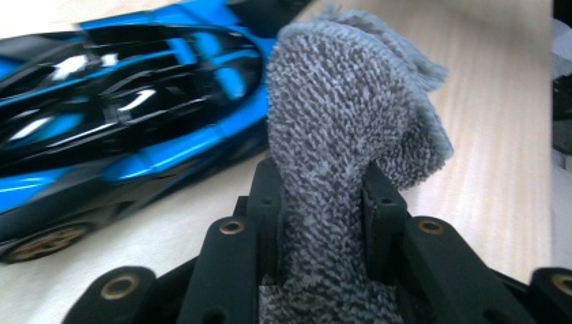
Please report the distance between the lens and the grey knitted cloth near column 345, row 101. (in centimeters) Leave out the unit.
7.8
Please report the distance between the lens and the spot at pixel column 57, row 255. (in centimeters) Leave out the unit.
10.0
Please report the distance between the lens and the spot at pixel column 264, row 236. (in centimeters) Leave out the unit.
7.1
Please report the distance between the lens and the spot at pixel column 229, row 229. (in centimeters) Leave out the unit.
6.9
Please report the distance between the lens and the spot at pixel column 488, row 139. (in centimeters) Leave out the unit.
16.4
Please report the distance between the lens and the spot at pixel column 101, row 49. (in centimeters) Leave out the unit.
9.4
